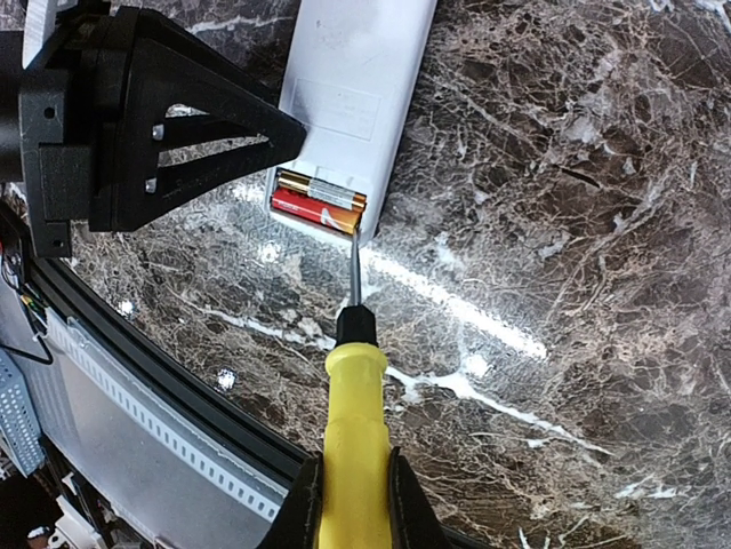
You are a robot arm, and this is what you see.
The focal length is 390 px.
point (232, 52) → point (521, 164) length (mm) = 149
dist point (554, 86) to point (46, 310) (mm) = 489
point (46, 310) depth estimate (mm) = 343
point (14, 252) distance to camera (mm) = 328
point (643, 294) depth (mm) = 139
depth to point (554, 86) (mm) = 127
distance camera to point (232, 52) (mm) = 171
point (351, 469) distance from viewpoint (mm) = 81
